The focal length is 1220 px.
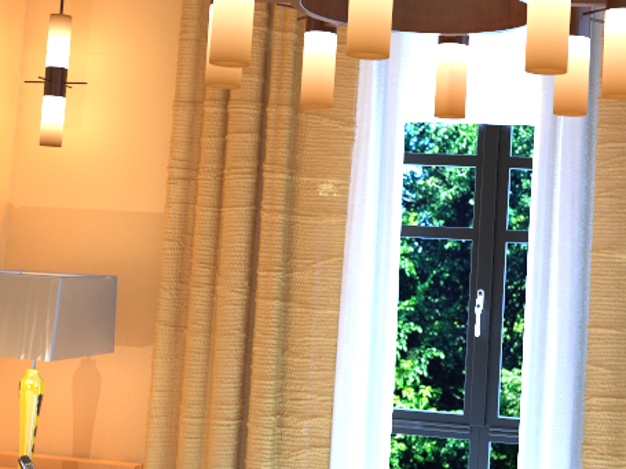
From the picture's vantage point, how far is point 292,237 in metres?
4.75

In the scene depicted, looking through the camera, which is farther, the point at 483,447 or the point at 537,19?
the point at 483,447

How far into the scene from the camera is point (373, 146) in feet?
15.4

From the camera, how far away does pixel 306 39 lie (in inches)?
128

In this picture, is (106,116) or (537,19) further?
(106,116)

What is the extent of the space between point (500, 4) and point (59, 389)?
2.87m

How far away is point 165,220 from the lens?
4.83m

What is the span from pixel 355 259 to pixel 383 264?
0.12m

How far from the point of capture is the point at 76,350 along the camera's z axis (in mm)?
4562

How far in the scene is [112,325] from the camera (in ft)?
15.9

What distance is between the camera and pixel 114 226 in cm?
511

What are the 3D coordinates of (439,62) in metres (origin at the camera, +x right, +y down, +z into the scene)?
(0.34, -0.47, 3.29)

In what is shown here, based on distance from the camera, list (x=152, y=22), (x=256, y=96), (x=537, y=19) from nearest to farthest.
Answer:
(x=537, y=19)
(x=256, y=96)
(x=152, y=22)

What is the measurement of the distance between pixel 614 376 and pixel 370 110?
134cm

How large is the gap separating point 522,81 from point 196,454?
194 centimetres

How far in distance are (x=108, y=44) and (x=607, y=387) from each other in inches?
97.0

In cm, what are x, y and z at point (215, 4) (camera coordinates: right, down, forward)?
(-21, -49, 259)

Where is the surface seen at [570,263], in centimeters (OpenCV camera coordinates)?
(94, 11, 443)

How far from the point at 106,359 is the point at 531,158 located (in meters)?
1.91

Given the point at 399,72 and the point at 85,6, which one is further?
the point at 85,6

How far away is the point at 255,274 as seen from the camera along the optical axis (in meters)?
4.79

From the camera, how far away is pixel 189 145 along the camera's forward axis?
15.9ft

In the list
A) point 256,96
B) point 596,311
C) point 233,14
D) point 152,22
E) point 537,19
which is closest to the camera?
point 537,19
